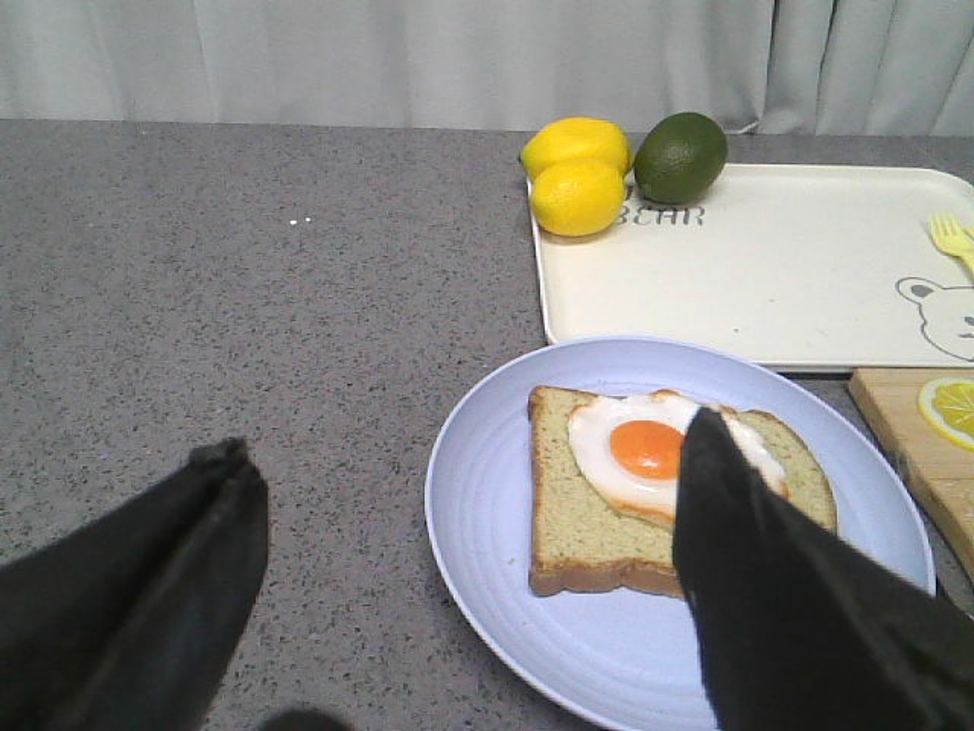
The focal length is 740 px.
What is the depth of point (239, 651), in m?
0.314
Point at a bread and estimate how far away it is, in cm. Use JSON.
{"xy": [589, 547], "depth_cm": 32.9}
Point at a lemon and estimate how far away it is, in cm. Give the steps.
Location: (576, 194)
Edges: (530, 197), (624, 197)
Size in pixels = 624 - 530 = 94 px
Physical size ~ 7.0 cm
Distance from the camera = focal length * physical size / size in pixels = 740 * 7.0 / 94 = 55.1 cm
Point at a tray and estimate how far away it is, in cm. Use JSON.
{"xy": [802, 267], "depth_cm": 55.2}
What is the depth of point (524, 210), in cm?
60.7
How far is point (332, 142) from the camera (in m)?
0.697
